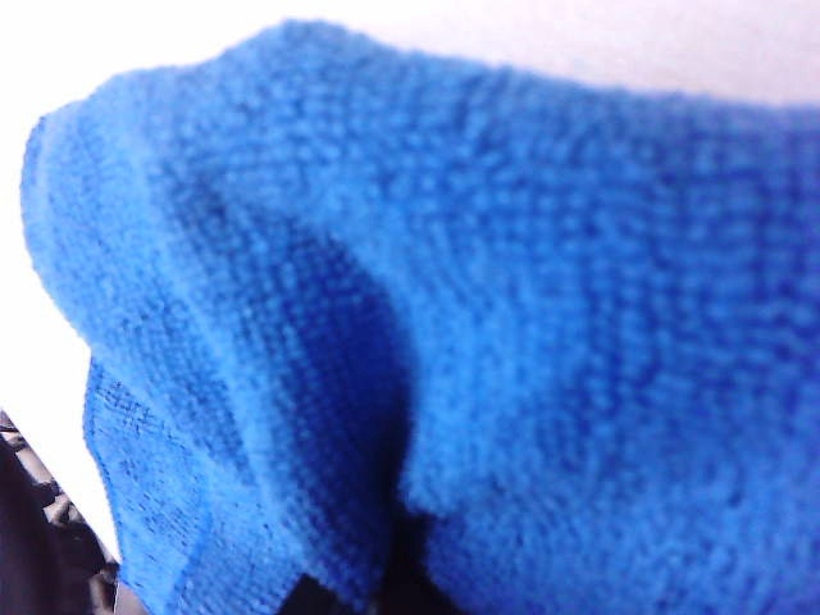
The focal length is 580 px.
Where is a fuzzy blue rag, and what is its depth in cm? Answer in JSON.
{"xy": [513, 320], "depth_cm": 6.7}
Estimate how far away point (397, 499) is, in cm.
8.5
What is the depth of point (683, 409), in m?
0.062
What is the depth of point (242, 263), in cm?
7.6
